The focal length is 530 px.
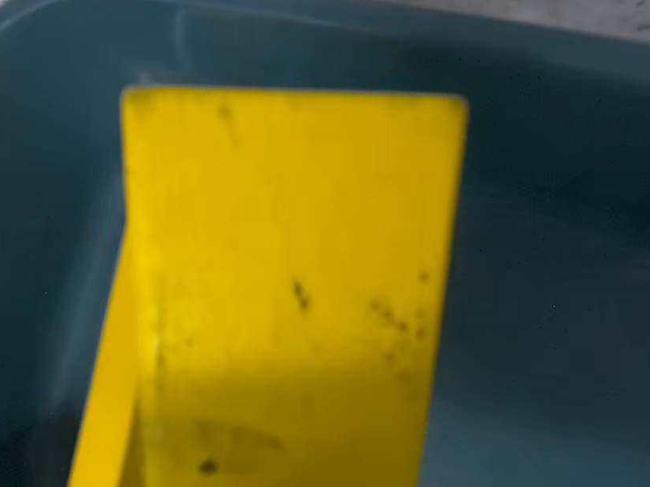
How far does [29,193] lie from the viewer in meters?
0.147

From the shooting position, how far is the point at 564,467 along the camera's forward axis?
0.453ft

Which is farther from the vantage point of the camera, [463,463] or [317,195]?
[463,463]

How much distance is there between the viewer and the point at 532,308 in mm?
144

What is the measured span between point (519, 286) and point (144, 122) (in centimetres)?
12.0

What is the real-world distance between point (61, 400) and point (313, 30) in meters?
0.134

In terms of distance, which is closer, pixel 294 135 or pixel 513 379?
pixel 294 135

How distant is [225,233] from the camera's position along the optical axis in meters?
0.050

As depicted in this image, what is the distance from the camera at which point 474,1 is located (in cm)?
16.2

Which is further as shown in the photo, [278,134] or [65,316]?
[65,316]

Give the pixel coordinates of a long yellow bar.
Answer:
[286,350]

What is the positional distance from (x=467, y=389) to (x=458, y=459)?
1.8 cm

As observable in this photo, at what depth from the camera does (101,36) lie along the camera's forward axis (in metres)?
0.127

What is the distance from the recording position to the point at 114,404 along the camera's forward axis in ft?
0.439

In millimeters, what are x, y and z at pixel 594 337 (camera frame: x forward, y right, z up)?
(141, 66, -23)

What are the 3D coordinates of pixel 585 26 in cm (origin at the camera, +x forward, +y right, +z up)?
(15.5, 6.8, 5.4)

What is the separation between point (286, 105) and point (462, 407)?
0.378 feet

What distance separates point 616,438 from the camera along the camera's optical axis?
0.137 meters
